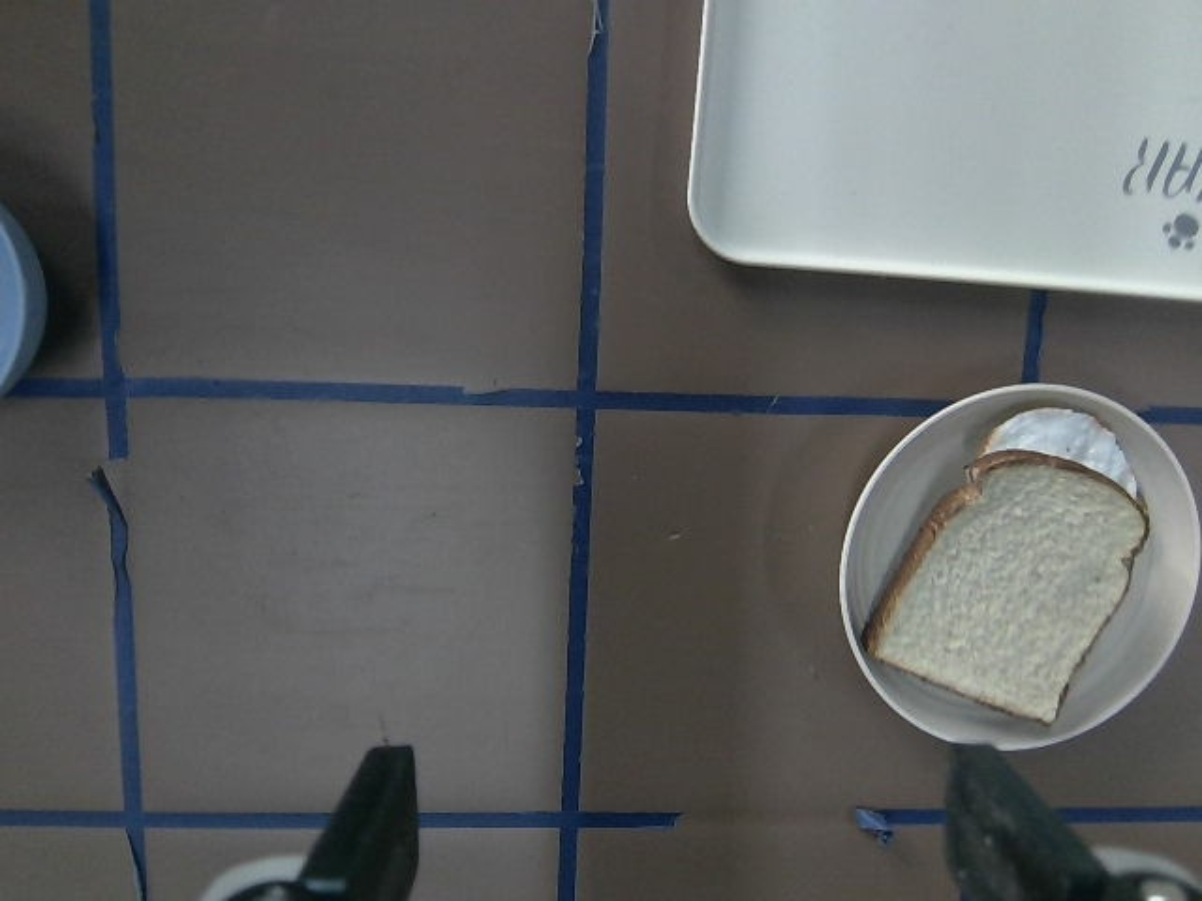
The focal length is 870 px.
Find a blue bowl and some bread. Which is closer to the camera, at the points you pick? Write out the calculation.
Blue bowl: pixel (23, 286), depth ≈ 38.3 cm
Bread: pixel (1011, 577), depth ≈ 45.0 cm
Depths: 38.3 < 45.0
Answer: blue bowl
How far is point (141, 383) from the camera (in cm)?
44.2
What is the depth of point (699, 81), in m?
0.429
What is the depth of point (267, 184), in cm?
43.1
